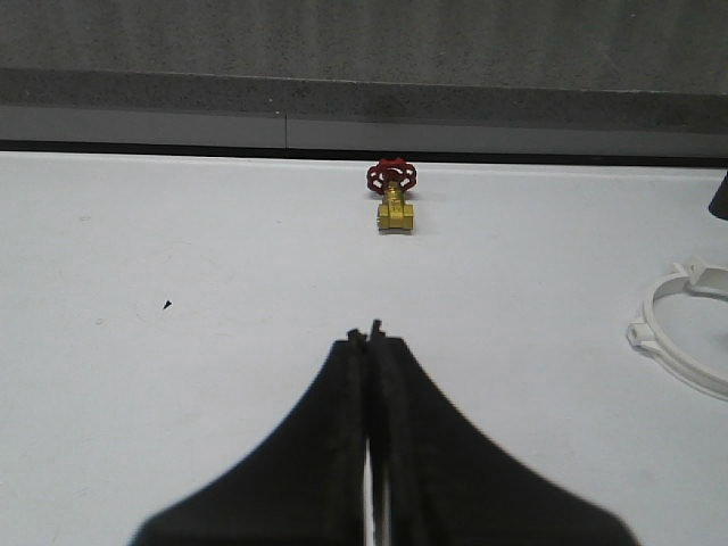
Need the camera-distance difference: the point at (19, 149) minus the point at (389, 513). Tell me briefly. The front-to-back separation from the point at (389, 513) back to the point at (19, 149) is 55 centimeters.
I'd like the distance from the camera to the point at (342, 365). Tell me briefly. From the viewpoint of this photo, the point at (342, 365) is 11 centimeters away.
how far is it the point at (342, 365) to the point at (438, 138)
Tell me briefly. The distance of the point at (342, 365) from the point at (438, 138) is about 55 centimeters.
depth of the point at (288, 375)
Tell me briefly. The camera is separated from the point at (288, 375) by 41 centimeters.
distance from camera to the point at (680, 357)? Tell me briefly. The camera is separated from the point at (680, 357) by 43 centimeters.
